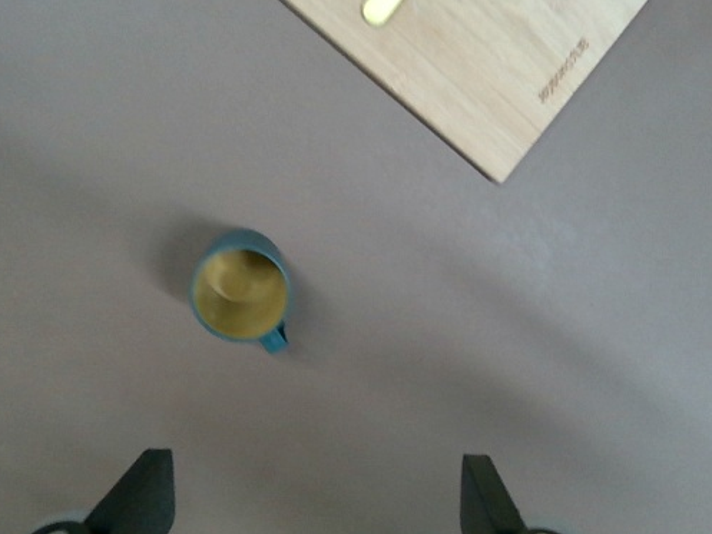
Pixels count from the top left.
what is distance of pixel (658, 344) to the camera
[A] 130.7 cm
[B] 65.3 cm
[B]
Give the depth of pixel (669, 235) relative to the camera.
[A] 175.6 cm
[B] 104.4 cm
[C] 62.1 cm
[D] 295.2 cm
[C]
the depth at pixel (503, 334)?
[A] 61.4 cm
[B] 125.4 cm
[A]
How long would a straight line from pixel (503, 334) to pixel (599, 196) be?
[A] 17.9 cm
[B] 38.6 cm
[A]
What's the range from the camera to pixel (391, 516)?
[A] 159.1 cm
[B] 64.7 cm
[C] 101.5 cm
[B]
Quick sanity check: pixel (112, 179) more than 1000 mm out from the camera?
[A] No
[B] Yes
[A]
